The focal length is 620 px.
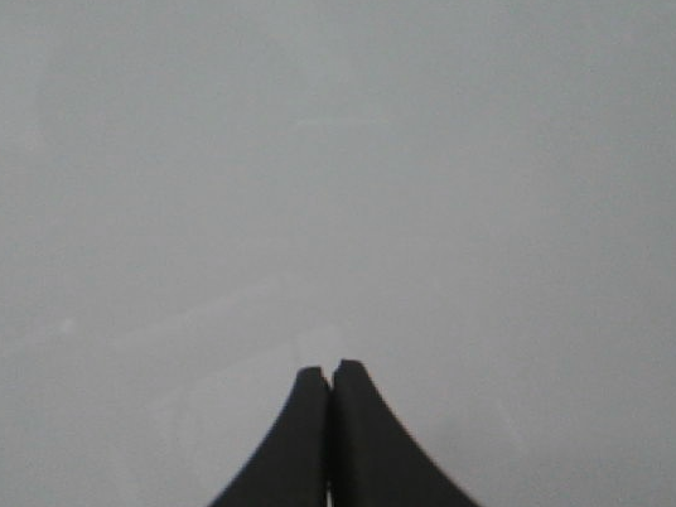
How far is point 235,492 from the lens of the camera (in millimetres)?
74

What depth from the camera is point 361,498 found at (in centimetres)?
7.3

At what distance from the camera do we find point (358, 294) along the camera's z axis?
25.4cm

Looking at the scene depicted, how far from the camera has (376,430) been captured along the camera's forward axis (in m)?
0.089

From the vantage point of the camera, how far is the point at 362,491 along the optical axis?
0.244 ft
